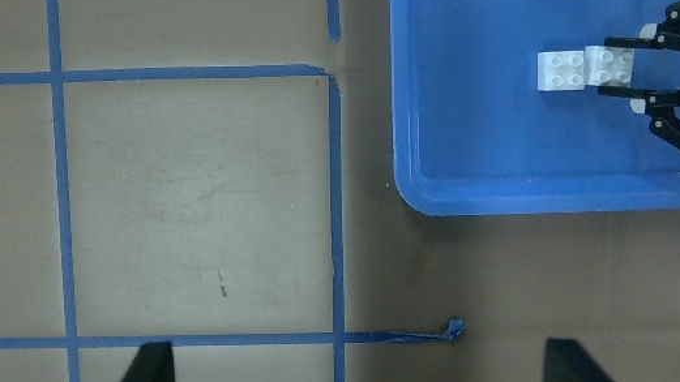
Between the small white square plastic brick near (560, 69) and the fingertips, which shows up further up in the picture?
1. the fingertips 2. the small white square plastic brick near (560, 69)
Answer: 2
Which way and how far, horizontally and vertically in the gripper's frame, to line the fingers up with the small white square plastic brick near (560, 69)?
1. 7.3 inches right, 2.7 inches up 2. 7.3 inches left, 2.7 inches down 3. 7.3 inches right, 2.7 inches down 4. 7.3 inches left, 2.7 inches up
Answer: 1
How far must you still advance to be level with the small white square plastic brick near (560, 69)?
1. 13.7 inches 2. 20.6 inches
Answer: 1
